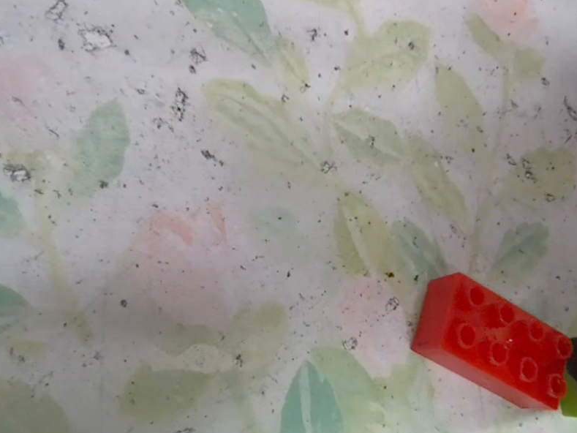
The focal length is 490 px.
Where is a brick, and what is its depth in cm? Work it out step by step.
Position in the image: (480, 336)
Opposite edges: (423, 305), (564, 379)
Size in the image = √((564 − 423)² + (379 − 305)²) = 159 px
Real size ≈ 6.6 cm
Depth = focal length × real size ÷ size in the image = 490 × 6.6 ÷ 159 = 20.3 cm
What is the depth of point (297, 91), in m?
0.210
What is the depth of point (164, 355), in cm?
17.2
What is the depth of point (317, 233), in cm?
20.2
